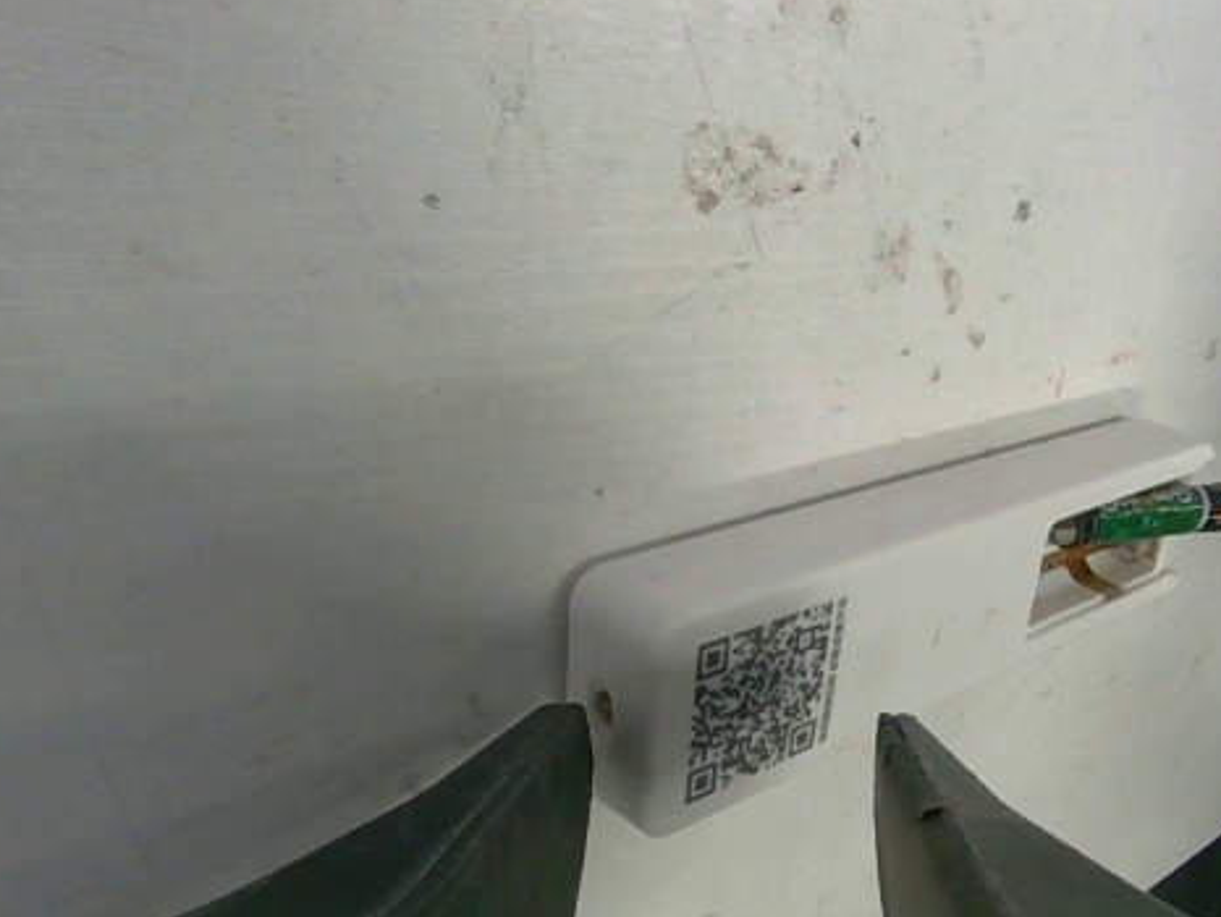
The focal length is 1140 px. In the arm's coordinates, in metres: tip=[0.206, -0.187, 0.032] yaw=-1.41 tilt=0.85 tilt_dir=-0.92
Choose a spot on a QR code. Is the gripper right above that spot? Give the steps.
QR code: at (763, 685)
Where the gripper would land: (706, 713)
Error right in the image ≈ 0.010 m
Error up in the image ≈ -0.001 m
Image right, in the arm's axes = (cos(yaw), sin(yaw)) = (cos(-1.41), sin(-1.41)) = (0.160, -0.987)
Image up, in the arm's axes = (-sin(yaw), cos(yaw)) = (0.987, 0.160)
Move = error right · image right + error up · image up = 0.010 · (0.160, -0.987) + (-0.001) · (0.987, 0.160) = (0.001, -0.010) m
Target = tip + move = (0.206, -0.187) + (0.001, -0.010) = (0.207, -0.197) m
Length of the move = √(0.001² + (-0.010)²) = 0.010 m
Lined up (within 0.02 m)? 0.010 < 0.02, so yes
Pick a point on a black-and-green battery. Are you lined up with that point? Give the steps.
Black-and-green battery: at (1188, 506)
Where the gripper would land: (706, 713)
Error right in the image ≈ 0.121 m
Error up in the image ≈ -0.006 m (measured in the arm's xy plane; from this camera angle, the point appears above the landing spot)
Image right, in the arm's axes = (cos(yaw), sin(yaw)) = (cos(-1.41), sin(-1.41)) = (0.160, -0.987)
Image up, in the arm's axes = (-sin(yaw), cos(yaw)) = (0.987, 0.160)
Move = error right · image right + error up · image up = 0.121 · (0.160, -0.987) + (-0.006) · (0.987, 0.160) = (0.013, -0.120) m
Target = tip + move = (0.206, -0.187) + (0.013, -0.120) = (0.219, -0.307) m
Length of the move = √(0.013² + (-0.120)²) = 0.121 m
Lined up (within 0.02 m)? 0.121 ≥ 0.02, so no
